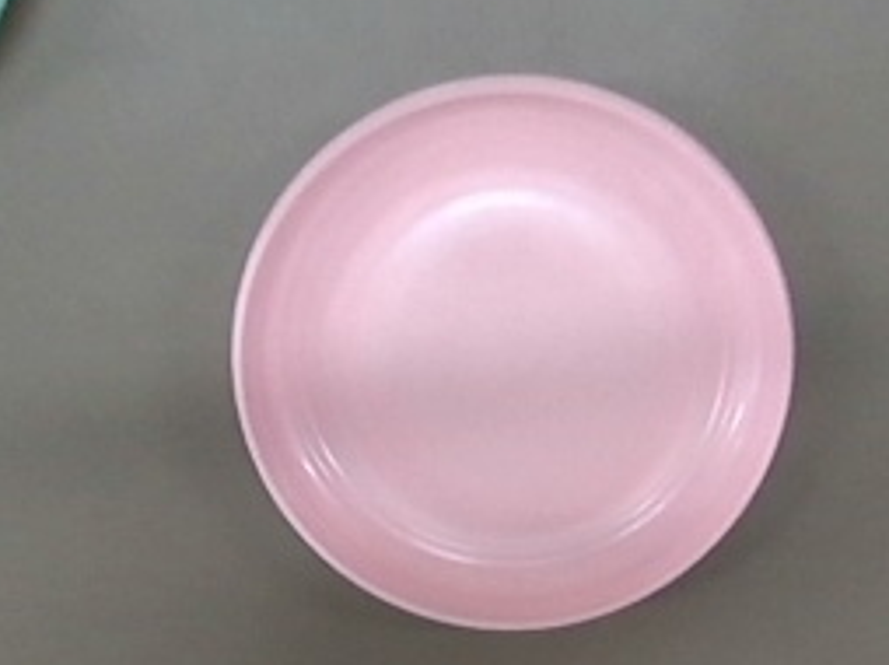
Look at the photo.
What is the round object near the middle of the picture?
It is a pink plate or shallow dish.

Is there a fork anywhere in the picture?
No, there is no fork in view.

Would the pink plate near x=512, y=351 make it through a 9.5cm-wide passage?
No.

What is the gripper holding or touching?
No gripper is clearly visible in the picture, and nothing is seen being held or touched.

